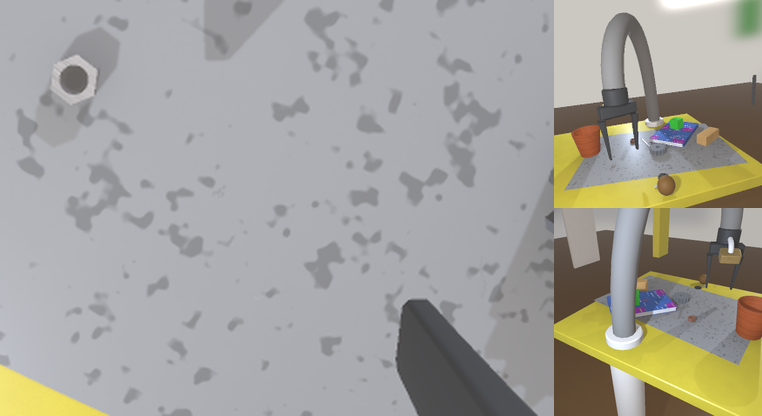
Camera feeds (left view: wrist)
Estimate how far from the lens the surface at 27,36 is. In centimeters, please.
14.3 centimeters
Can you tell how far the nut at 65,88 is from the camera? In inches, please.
5.7 inches
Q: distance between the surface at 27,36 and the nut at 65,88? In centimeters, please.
1.5 centimeters
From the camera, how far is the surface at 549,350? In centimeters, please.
18.3 centimeters
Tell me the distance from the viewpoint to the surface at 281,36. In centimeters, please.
15.0 centimeters
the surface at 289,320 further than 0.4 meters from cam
no
